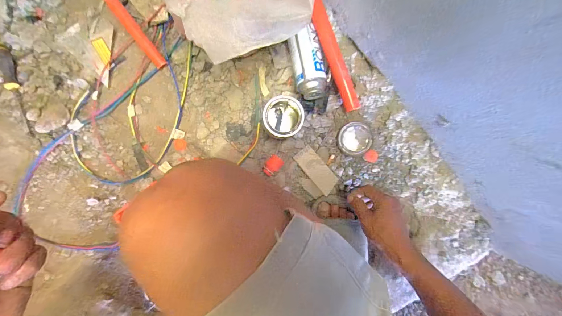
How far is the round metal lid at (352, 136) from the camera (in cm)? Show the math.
Opposite edges: (336, 138), (372, 138)
Physical size ≈ 8.4 cm
Size in the image = 372 − 336 = 36 px
Focal length ≈ 260 px
Depth = focal length × physical size ÷ size in the image = 260 × 8.4 ÷ 36 = 60.7 cm
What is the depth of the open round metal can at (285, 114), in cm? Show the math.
Opposite edges: (283, 95), (283, 138)
Physical size ≈ 9.6 cm
Size in the image = 138 − 95 = 43 px
Depth = focal length × physical size ÷ size in the image = 260 × 9.6 ÷ 43 = 58.0 cm
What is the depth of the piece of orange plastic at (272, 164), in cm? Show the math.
Opposite edges: (279, 157), (265, 174)
Physical size ≈ 5.2 cm
Size in the image = √((279 − 265)² + (174 − 157)²) = 22 px
Depth = focal length × physical size ÷ size in the image = 260 × 5.2 ÷ 22 = 61.5 cm
